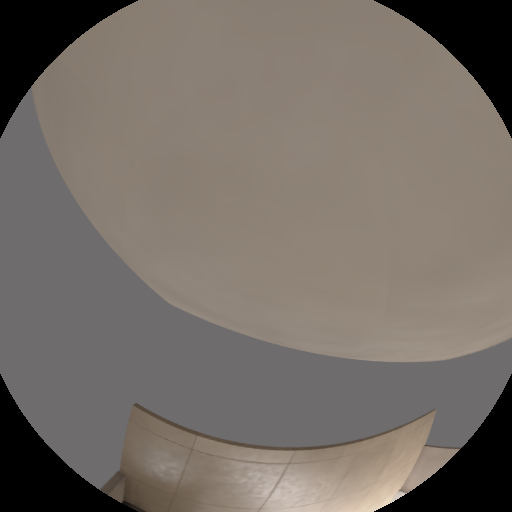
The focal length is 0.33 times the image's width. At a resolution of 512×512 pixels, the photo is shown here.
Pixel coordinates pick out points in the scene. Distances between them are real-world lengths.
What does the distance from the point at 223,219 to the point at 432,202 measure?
0.458 ft

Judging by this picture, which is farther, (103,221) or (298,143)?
(103,221)

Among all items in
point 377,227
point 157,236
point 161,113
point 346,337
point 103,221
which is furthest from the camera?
point 346,337

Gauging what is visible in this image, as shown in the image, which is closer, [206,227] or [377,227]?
[377,227]

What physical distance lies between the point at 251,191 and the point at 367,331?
0.333 m

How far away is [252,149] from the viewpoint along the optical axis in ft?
0.236

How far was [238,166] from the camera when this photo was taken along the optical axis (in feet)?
0.271

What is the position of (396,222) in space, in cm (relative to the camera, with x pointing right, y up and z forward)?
(8.3, 2.0, 7.5)

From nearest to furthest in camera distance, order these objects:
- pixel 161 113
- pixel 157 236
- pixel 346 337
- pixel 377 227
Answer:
pixel 161 113 < pixel 377 227 < pixel 157 236 < pixel 346 337

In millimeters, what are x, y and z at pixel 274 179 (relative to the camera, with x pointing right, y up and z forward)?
(10, 41, 84)

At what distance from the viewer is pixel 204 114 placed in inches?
2.34

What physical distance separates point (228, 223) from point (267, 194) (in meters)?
0.044

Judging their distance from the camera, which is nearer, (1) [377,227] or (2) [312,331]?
(1) [377,227]

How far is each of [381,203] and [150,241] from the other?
253 mm

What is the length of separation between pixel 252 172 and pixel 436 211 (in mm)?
111

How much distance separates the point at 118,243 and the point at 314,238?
370 mm

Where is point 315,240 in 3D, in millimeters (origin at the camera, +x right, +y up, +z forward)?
(41, 11, 112)

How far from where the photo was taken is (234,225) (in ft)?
0.413

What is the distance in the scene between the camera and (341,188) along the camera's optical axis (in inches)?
2.92

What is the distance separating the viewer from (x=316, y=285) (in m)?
0.165

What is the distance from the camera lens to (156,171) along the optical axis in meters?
0.098

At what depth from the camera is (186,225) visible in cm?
14.5

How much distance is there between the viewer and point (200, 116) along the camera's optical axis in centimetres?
6.1
